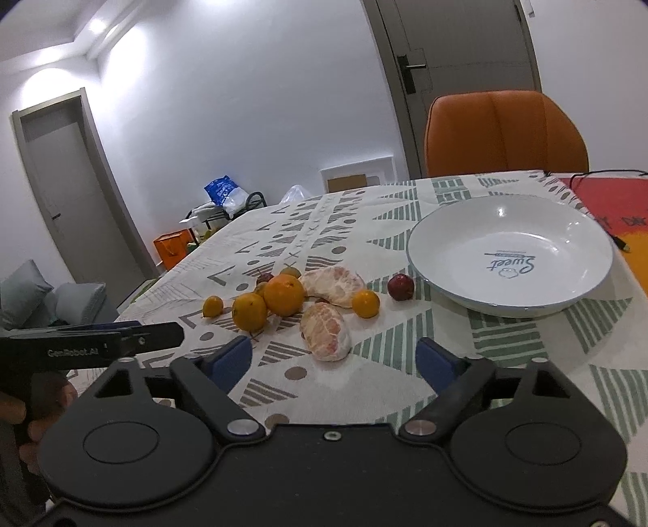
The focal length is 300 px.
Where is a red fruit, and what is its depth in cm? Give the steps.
Position in the image: (401, 286)
Edges: (387, 287), (414, 287)
Apparent size = 414 - 387 = 27 px
Physical size ≈ 2.5 cm
Depth = focal length * physical size / apparent size = 300 * 2.5 / 27 = 27.8 cm
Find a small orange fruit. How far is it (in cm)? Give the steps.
Position in the image: (365, 303)
Edges: (365, 289), (365, 318)
Apparent size = 318 - 289 = 29 px
Physical size ≈ 2.6 cm
Depth = focal length * physical size / apparent size = 300 * 2.6 / 29 = 26.9 cm
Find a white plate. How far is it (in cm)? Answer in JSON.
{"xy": [516, 257], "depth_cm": 27.1}
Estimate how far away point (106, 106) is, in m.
1.928
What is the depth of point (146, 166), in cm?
220.4
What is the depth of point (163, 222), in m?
2.493
